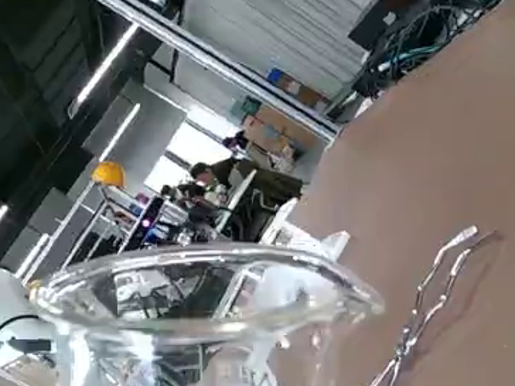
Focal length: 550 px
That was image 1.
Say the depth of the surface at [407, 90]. 94.5 centimetres
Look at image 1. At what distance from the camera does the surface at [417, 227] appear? 56.0 centimetres
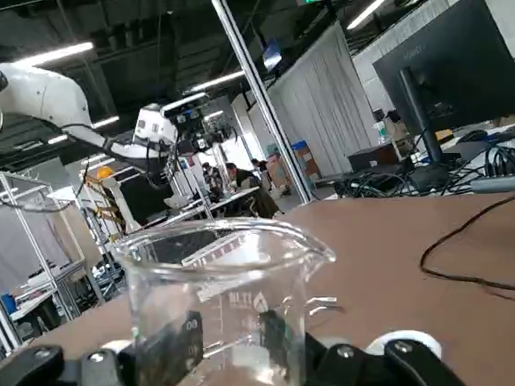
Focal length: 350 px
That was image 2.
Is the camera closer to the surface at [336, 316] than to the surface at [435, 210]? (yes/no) yes
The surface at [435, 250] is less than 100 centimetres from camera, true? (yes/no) yes
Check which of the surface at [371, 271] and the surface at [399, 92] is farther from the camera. the surface at [399, 92]
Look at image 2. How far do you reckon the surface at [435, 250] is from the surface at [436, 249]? 0.3 centimetres
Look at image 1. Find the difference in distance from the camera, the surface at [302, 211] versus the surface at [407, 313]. 71.1 centimetres
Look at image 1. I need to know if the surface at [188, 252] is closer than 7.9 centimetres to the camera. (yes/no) no
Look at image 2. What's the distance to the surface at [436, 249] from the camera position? 53.1 centimetres
